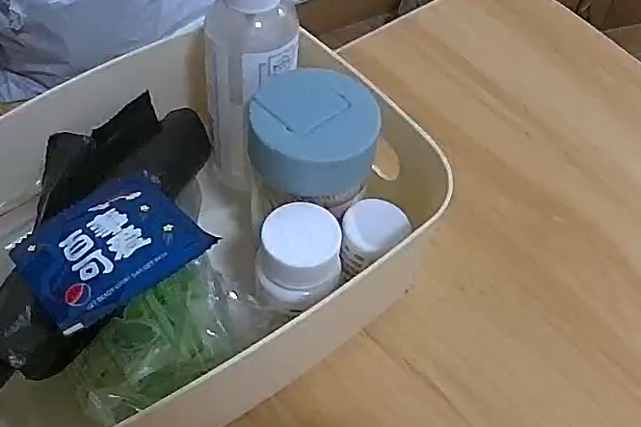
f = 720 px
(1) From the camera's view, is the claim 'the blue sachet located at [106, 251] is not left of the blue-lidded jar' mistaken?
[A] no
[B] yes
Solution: B
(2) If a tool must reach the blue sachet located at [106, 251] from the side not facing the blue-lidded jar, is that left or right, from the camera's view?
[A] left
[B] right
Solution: A
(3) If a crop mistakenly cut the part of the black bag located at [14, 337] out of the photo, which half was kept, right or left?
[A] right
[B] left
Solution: A
